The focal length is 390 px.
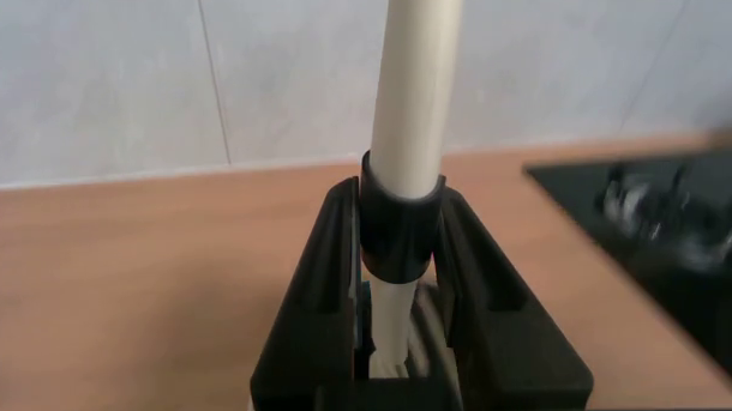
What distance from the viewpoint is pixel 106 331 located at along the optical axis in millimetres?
394

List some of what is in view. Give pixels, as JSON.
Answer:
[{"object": "cream utensil", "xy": [421, 89]}]

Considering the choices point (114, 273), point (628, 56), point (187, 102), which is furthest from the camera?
point (628, 56)

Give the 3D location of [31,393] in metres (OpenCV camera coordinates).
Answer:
(-0.297, 0.168, 0.343)

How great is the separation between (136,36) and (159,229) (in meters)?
0.251

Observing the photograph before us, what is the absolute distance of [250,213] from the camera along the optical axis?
0.552 metres

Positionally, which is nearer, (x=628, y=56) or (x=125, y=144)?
(x=125, y=144)

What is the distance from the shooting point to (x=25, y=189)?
1.778ft

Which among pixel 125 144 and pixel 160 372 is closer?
pixel 160 372

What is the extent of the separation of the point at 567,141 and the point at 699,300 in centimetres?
44.0

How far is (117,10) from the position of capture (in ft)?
1.584

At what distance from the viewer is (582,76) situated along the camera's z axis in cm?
73.8

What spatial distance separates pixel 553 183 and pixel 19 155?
82.8cm

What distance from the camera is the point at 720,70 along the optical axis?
82.0cm

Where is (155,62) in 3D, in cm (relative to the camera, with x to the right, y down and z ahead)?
(-28.6, -19.4, 53.3)

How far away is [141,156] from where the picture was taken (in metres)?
0.613

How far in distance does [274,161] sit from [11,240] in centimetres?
35.7

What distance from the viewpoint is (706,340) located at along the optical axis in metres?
0.424
